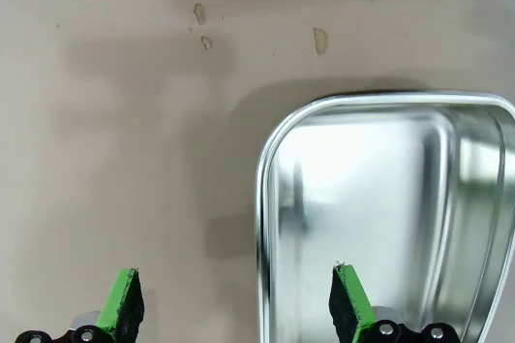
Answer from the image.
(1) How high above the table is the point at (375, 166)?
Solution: Roughly 0.0 inches
